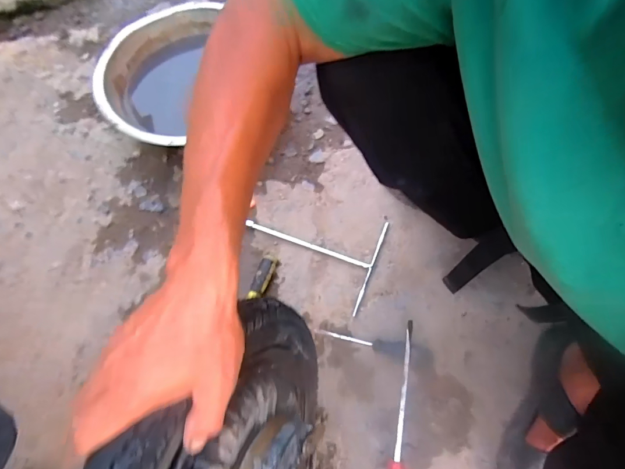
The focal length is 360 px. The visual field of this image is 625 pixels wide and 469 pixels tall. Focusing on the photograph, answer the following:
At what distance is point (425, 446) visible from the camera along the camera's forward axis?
521mm

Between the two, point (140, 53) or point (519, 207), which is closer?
point (519, 207)

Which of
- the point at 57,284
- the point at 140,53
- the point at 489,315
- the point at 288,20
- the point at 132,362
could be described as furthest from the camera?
the point at 140,53

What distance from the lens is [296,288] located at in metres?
0.646

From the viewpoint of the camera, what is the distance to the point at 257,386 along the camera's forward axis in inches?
14.16

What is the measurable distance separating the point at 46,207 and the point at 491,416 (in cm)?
91.8

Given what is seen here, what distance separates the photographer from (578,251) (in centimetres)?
23.5

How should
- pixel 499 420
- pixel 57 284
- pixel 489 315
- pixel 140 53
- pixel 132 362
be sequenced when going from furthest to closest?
pixel 140 53 > pixel 57 284 > pixel 489 315 > pixel 499 420 > pixel 132 362

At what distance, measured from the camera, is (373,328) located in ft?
1.969

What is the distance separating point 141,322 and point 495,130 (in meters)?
0.283

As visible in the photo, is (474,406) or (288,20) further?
(474,406)

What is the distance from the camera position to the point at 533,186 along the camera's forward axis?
24.6 cm

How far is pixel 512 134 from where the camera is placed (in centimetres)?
24.1

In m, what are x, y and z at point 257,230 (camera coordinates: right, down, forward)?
(-0.100, -0.006, 0.689)

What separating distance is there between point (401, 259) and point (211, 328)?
463 millimetres

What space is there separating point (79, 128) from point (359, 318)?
743 millimetres

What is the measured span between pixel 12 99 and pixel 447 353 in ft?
3.597

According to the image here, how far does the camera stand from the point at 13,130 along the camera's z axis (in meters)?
0.865

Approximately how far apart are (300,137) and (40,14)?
0.899 meters

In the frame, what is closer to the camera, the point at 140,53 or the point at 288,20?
the point at 288,20

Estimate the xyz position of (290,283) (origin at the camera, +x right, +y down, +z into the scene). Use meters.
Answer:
(-0.038, 0.089, 0.652)

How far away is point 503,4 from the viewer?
19.7cm

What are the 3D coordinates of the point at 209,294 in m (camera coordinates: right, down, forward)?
(-0.073, 0.044, 0.263)
